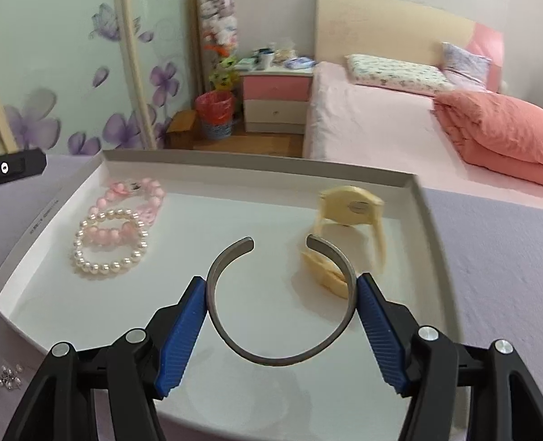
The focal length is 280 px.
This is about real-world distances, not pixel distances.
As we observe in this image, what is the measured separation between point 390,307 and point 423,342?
0.020 metres

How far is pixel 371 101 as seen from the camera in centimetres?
121.8

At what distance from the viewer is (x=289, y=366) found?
0.144 m

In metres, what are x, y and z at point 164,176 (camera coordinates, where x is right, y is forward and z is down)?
(-0.108, 0.264, -0.043)

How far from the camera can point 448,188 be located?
75.2 centimetres

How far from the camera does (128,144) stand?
1.277 meters

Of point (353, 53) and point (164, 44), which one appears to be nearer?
point (164, 44)

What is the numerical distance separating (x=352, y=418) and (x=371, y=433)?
0.050 ft

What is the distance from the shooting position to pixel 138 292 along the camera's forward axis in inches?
7.03

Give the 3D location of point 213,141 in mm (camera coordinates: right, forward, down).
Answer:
(-399, 1811, -536)

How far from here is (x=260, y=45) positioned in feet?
5.720

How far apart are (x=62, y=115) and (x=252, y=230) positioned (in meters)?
1.068

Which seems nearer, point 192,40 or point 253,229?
point 253,229

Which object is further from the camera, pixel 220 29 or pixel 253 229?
pixel 220 29

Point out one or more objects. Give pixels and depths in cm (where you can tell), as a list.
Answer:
- yellow watch [346,209]: 20.3 cm
- grey bangle [281,299]

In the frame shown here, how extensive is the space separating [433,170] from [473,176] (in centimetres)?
17.8

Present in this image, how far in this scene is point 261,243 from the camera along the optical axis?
211 mm

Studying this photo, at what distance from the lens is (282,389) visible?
0.134 m
